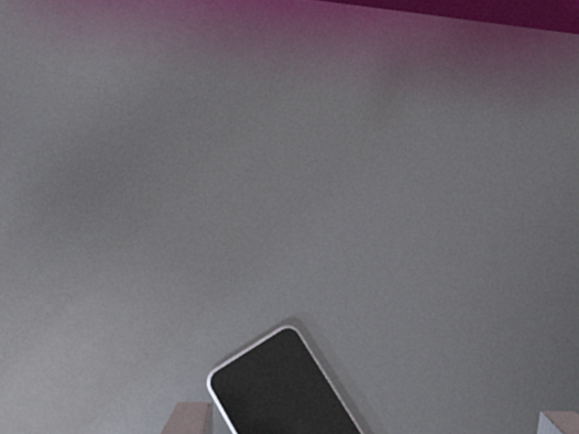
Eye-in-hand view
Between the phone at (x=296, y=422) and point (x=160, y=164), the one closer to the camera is the phone at (x=296, y=422).
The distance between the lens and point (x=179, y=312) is 0.313 m.
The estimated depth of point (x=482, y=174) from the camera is 0.385 m.
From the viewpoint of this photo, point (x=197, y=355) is 0.304 m away.
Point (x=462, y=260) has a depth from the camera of 0.355 m.
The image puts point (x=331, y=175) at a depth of 0.366 m.
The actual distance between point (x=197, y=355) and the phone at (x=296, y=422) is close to 0.075 m.
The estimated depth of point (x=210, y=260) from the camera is 0.329 m.
